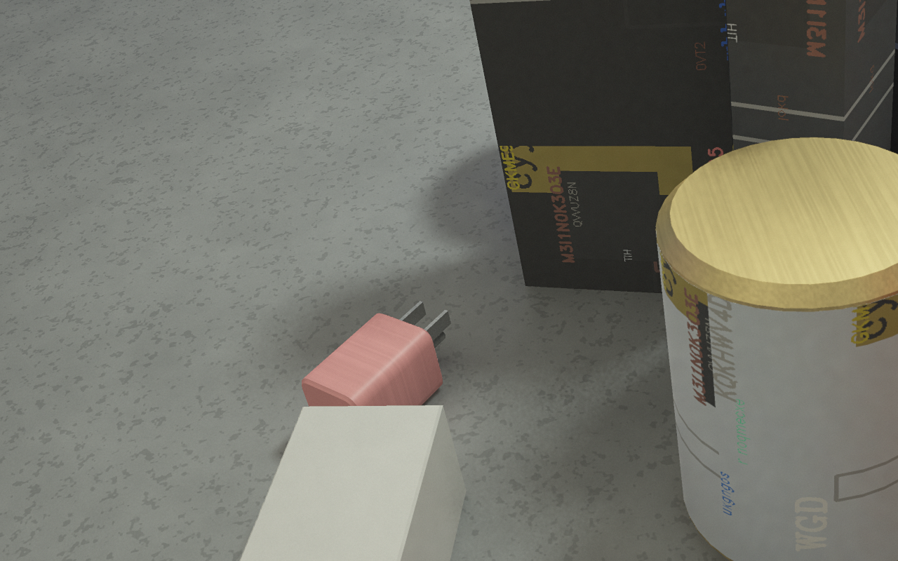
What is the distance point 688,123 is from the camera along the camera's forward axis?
1.273 feet

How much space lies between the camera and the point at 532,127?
41.0 cm

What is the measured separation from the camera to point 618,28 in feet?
1.227

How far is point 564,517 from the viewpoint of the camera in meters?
0.359

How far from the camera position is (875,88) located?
1.138 ft

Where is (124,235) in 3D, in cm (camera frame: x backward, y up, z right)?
(-56.0, 2.3, -16.4)

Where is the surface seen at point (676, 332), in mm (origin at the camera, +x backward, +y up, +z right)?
(-294, -14, 60)

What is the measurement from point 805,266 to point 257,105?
1.465ft

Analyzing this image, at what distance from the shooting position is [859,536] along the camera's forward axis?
30.3cm

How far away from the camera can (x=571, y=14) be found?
37.6cm

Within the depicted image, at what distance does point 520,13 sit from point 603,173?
69 mm

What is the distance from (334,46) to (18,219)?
0.727 feet

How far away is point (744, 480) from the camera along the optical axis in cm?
30.1

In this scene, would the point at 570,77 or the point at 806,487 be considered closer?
the point at 806,487

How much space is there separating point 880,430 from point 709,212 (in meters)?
0.070

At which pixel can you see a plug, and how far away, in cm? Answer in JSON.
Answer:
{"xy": [382, 364], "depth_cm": 39.3}

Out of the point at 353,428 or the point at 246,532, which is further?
the point at 246,532

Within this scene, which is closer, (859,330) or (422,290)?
(859,330)
